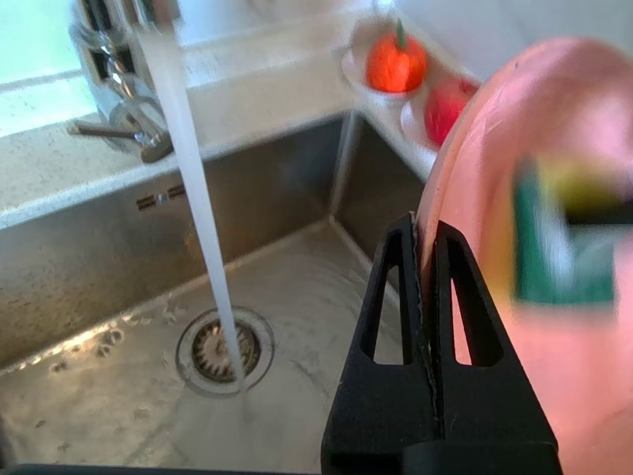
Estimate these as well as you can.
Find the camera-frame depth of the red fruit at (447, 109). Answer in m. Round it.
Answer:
Its depth is about 0.50 metres.
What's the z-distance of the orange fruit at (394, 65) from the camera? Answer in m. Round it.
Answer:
Depth: 0.54 metres.
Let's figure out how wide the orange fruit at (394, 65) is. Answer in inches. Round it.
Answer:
My estimate is 3 inches.
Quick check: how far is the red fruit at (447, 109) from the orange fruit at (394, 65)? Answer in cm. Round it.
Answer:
approx 10 centimetres
